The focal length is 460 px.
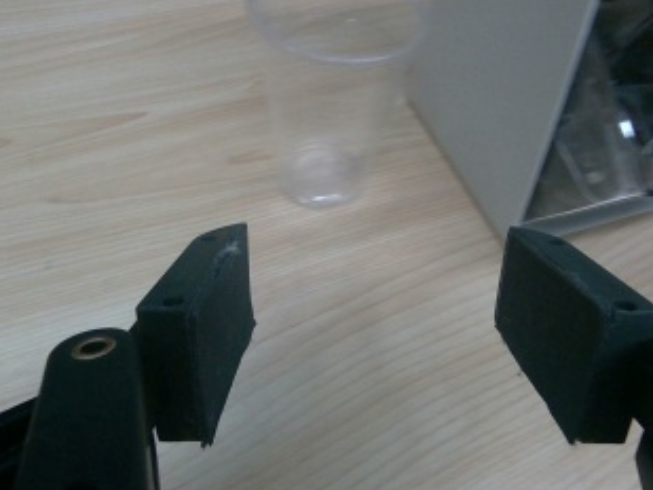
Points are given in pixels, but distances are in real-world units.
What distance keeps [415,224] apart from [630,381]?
0.170m

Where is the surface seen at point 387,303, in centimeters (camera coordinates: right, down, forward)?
(2.8, 2.7, 21.2)

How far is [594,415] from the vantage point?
74 millimetres

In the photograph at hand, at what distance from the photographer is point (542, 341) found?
0.285 feet

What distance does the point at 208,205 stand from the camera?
0.773 ft

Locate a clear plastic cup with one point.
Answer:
(337, 96)

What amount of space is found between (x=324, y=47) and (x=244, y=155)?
11.8 centimetres

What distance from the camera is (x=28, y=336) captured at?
0.191 metres

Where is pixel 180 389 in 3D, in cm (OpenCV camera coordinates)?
(-2.3, 2.3, 7.4)

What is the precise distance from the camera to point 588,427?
2.96 inches

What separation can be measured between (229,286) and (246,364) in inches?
4.38

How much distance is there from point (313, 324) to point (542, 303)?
0.128 meters

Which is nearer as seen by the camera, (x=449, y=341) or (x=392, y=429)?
(x=392, y=429)

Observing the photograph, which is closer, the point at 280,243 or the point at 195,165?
the point at 280,243

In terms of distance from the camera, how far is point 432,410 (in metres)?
0.185

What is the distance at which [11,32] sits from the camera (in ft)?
1.002

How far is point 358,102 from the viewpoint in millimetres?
178

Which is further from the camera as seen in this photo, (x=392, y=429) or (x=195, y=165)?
(x=195, y=165)
